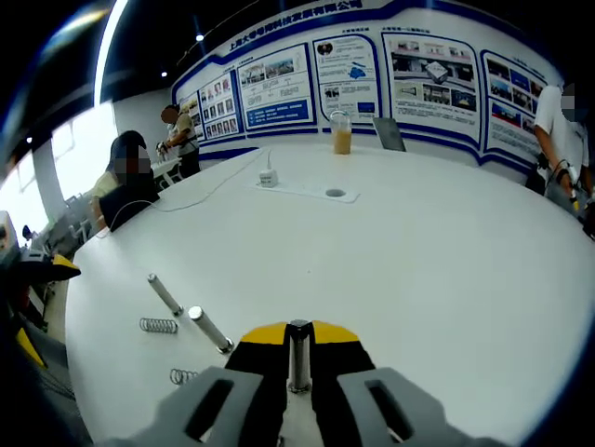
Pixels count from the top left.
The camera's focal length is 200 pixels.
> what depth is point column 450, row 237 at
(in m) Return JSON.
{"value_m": 0.238}
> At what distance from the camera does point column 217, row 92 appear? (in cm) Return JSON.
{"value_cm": 243.0}
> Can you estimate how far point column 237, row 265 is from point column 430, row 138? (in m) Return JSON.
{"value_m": 2.033}
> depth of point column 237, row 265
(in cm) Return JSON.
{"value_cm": 24.2}
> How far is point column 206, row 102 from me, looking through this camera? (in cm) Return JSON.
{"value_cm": 265.6}
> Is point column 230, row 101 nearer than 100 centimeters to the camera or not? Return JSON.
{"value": false}
